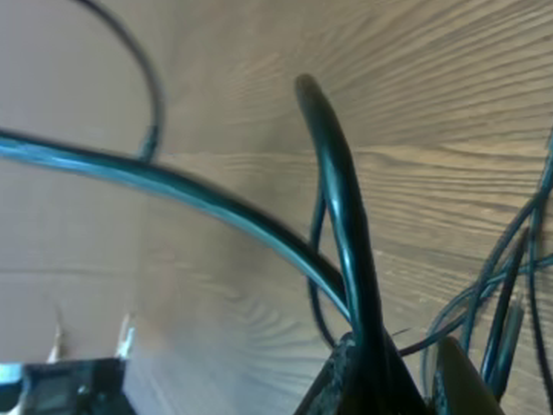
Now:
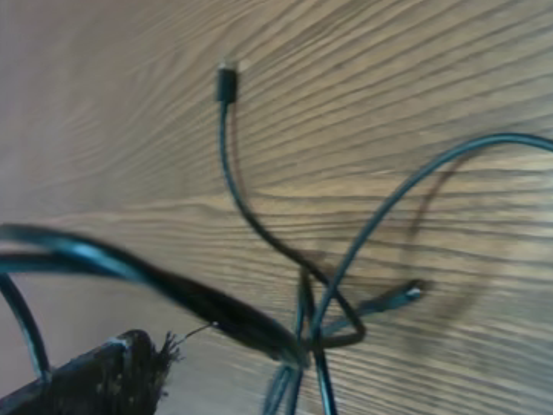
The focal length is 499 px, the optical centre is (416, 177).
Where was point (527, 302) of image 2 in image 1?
out of view
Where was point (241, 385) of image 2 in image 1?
[401, 317]
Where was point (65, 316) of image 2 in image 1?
[225, 240]
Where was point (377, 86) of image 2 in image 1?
out of view
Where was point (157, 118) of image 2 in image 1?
[342, 74]
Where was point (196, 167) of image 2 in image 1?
[379, 120]
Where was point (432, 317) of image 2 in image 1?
out of view
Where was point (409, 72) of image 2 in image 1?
out of view
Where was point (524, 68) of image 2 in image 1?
out of view
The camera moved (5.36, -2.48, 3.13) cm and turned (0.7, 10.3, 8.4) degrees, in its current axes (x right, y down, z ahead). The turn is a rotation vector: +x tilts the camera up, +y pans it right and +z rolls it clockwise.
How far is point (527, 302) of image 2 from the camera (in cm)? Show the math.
Same point in image 1: out of view, so can't triangulate
Depth ≈ 19.7 cm
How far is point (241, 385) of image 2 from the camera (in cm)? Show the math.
Same point in image 1: (401, 317)
Lens distortion: small
Without the rotation = (401, 317) rotated by (-0.7, -10.3, -8.4) degrees = (332, 334)
Shift in x = 332 − 241 = 91 px
Pixels from centre = 332 − 416 = -84 px
Depth = (focal length × move right − pixels from centre × move ahead) ÷ shift = (499 × 5.36 − (-84) × 3.13) ÷ 91 = (2674.64 − (-262.92)) ÷ 91 = 2937.56 ÷ 91 = 32.3 cm
